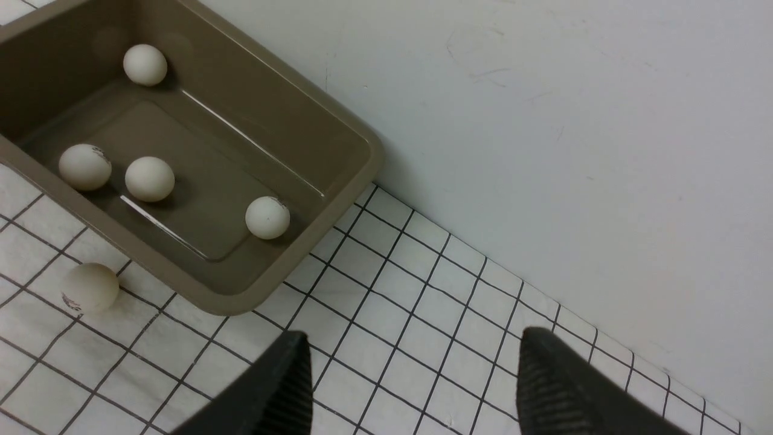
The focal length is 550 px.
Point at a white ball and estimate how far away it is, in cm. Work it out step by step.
Pixel: (143, 58)
Endpoints: (145, 44), (145, 85)
Size in the image = 85 - 44 = 41 px
True size ≈ 3.9 cm
Depth = focal length × true size / size in the image = 550 × 3.9 / 41 = 52.3 cm
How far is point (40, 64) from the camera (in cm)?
46.9
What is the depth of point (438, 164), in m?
0.537
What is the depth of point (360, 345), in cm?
50.0
